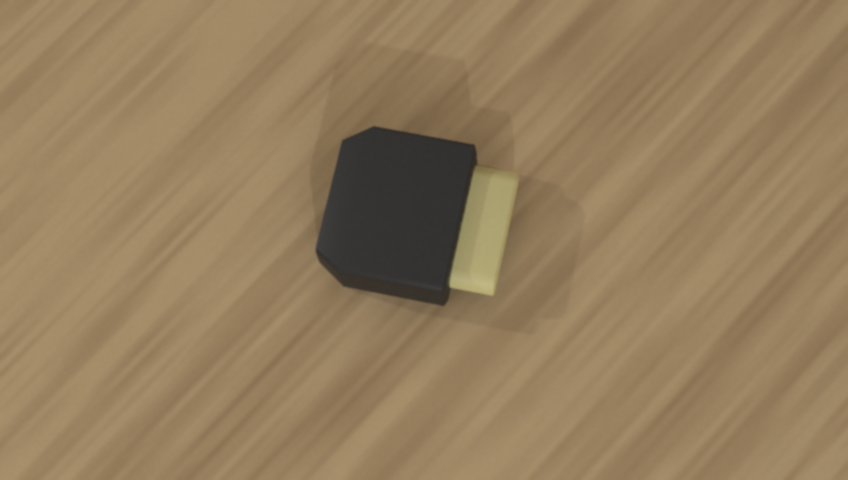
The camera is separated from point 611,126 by 39.6cm.
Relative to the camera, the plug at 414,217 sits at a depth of 37.9cm.
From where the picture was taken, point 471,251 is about 37.9cm away.
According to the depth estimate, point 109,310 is 38.9cm from the camera.
